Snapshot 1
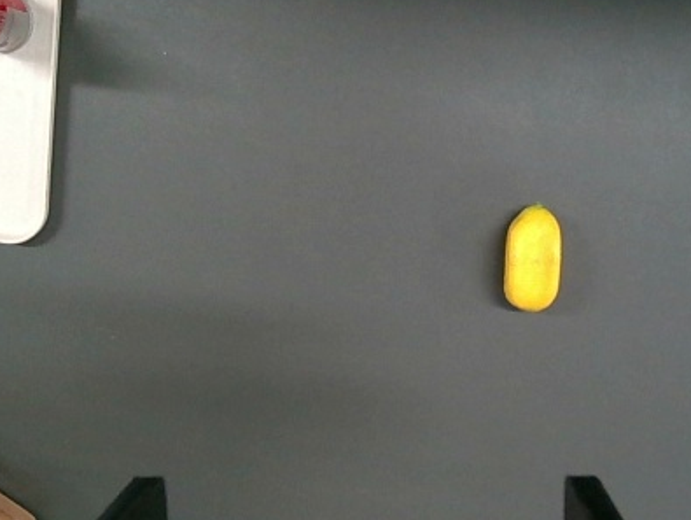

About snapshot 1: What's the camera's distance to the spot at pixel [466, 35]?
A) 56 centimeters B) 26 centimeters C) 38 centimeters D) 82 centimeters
A

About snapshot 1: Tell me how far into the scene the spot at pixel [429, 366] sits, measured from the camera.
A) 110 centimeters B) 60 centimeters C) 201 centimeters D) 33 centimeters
B

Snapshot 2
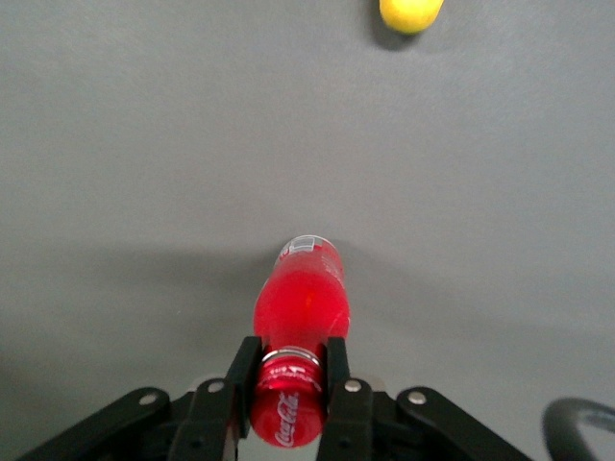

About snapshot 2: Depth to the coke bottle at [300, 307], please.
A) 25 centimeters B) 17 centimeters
B

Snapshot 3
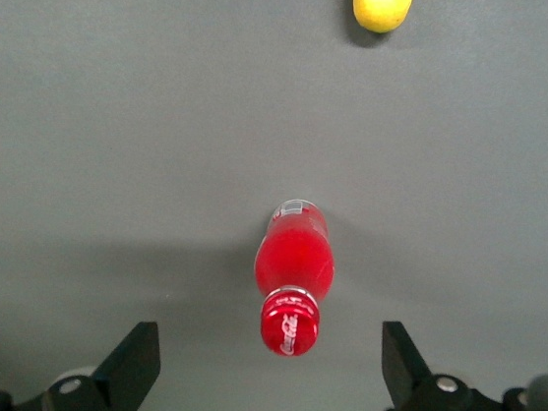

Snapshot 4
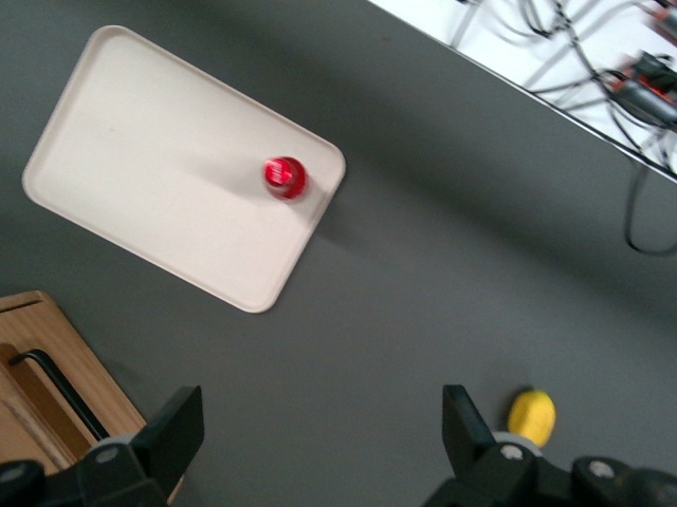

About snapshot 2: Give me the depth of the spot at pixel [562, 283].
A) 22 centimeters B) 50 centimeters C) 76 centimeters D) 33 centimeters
D

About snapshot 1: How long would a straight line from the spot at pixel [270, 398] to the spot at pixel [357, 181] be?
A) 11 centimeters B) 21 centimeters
B

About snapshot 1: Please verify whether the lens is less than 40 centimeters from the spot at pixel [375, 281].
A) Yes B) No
B

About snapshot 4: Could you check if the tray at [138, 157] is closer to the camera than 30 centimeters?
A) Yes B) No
B

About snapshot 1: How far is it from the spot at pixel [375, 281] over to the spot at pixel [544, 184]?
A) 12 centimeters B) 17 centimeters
B

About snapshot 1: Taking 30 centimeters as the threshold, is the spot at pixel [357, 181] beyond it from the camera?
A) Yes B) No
A

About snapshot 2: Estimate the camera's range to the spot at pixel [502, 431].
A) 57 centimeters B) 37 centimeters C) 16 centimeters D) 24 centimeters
B

